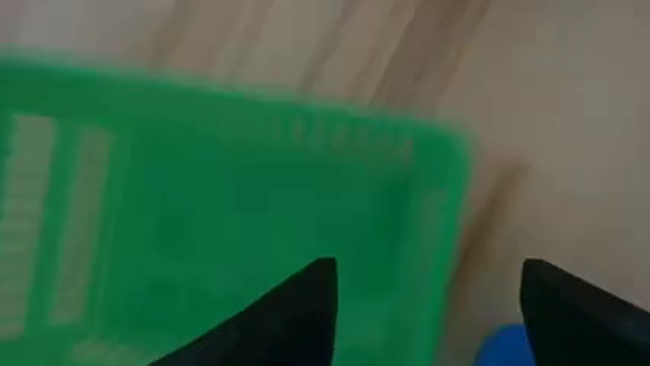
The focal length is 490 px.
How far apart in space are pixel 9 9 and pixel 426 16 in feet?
0.54

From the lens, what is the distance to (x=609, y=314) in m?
0.07

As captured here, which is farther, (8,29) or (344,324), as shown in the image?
(8,29)

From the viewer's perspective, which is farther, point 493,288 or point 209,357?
point 493,288

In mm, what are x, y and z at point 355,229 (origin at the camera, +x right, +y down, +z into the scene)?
(12, 18, 185)

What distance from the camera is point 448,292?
7.07 inches

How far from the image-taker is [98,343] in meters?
0.20

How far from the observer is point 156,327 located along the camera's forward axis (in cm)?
19.7

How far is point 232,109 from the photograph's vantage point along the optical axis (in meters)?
0.19

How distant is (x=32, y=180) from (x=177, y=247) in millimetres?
57

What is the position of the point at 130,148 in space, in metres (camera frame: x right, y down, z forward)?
(-0.073, -0.013, 0.199)

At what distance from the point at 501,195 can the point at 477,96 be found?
38 mm

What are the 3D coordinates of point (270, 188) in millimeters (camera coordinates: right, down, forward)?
(-20, 2, 192)

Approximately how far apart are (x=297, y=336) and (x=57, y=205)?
159 millimetres

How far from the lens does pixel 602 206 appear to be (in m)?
0.17

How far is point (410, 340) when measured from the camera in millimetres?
180

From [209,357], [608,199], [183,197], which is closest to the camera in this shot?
[209,357]

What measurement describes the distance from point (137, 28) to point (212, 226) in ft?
0.27

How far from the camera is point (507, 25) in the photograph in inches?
6.99

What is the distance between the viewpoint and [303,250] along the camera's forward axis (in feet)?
0.62

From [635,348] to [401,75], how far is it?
13.9cm

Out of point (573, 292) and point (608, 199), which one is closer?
point (573, 292)

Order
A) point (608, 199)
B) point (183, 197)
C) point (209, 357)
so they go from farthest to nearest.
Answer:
point (183, 197), point (608, 199), point (209, 357)
